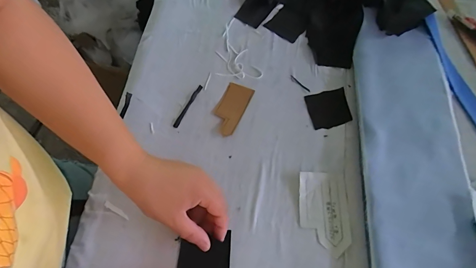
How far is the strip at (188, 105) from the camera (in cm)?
42.8
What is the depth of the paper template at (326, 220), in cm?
36.2
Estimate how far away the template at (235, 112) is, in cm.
42.3
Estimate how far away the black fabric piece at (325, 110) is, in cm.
41.8
